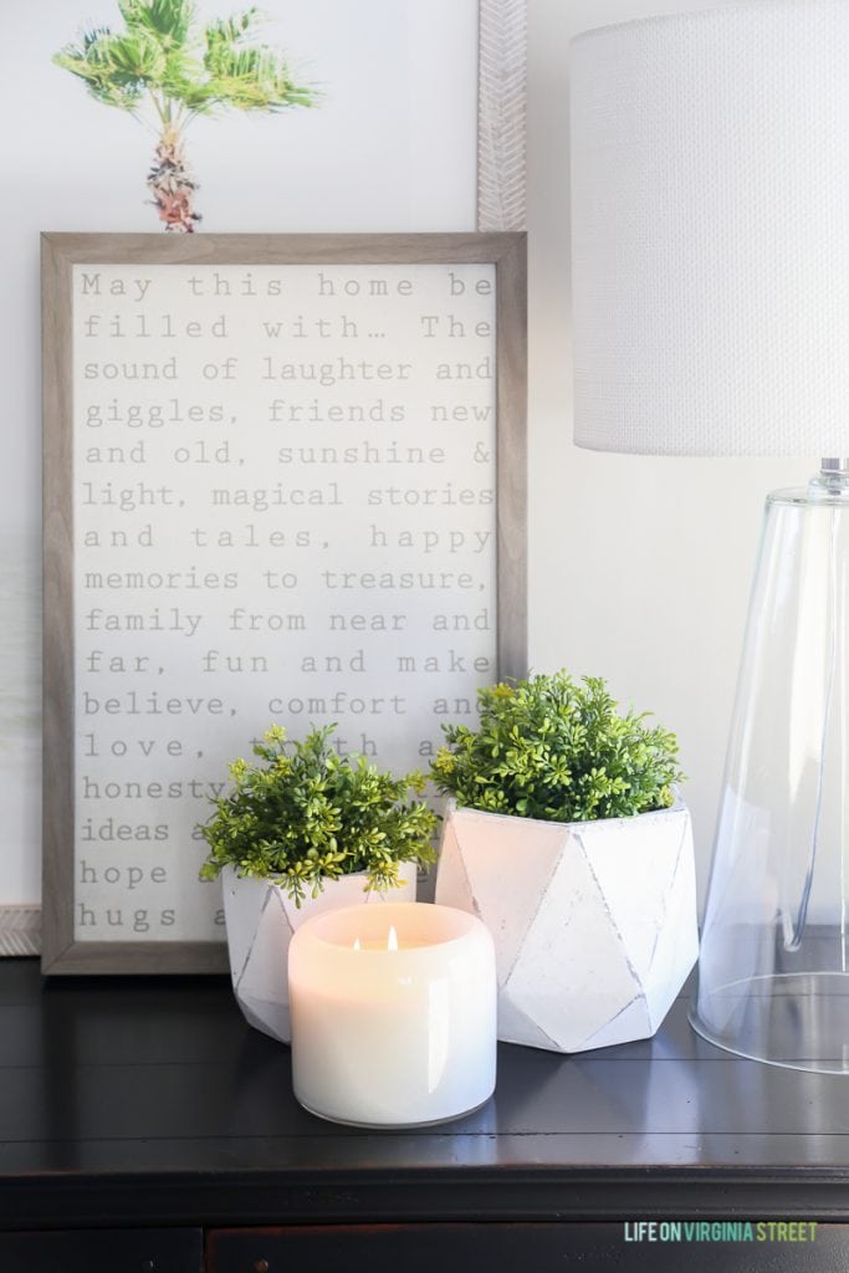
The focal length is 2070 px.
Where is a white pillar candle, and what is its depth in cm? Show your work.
Location: (393, 1015)
Edge pixels: (385, 1124), (399, 903)
Span in the image = √((399 - 385)² + (1124 - 903)²) = 221 px
True span ≈ 11.2 cm
Depth = focal length · true span / span in the image = 2070 · 11.2 / 221 = 104.9 cm
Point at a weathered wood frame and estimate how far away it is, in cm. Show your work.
Location: (62, 519)
Edge pixels: (42, 966), (378, 239)
Span in the image = √((378 - 42)² + (966 - 239)²) = 801 px
True span ≈ 48.2 cm
Depth = focal length · true span / span in the image = 2070 · 48.2 / 801 = 124.6 cm
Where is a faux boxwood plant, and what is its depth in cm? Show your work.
Location: (556, 753)
Edge pixels: (439, 749), (676, 761)
Span in the image = √((676 - 439)² + (761 - 749)²) = 237 px
True span ≈ 13.2 cm
Depth = focal length · true span / span in the image = 2070 · 13.2 / 237 = 115.3 cm
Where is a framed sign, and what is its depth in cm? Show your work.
Location: (261, 538)
Edge pixels: (98, 971), (378, 239)
Span in the image = √((378 - 98)² + (971 - 239)²) = 784 px
True span ≈ 47.3 cm
Depth = focal length · true span / span in the image = 2070 · 47.3 / 784 = 124.9 cm
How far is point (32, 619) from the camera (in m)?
1.270
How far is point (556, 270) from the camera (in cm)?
125.6
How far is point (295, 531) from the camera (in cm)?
124.9
